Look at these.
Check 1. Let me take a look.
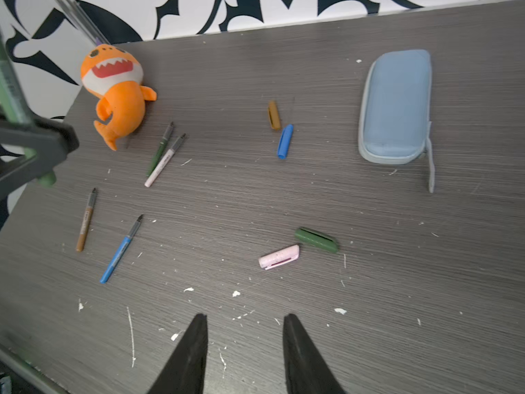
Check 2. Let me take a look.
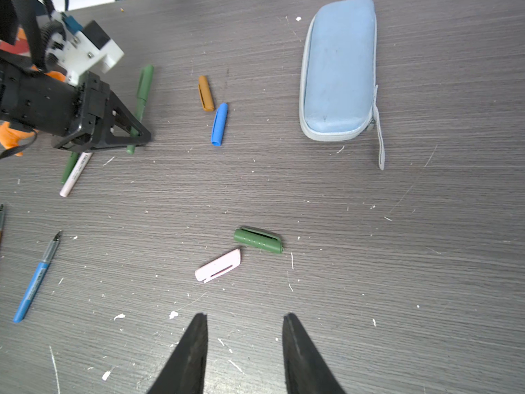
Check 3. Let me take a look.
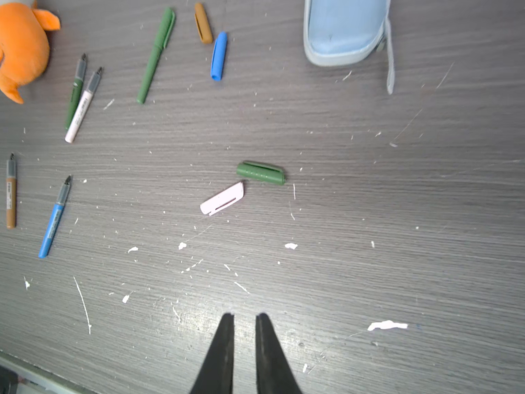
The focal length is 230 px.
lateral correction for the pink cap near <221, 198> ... Left.
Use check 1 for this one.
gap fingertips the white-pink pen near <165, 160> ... 40.3 centimeters.
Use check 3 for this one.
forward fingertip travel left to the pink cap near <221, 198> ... 18.3 centimeters.
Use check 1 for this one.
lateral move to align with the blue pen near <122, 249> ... 21.2 centimeters to the left.
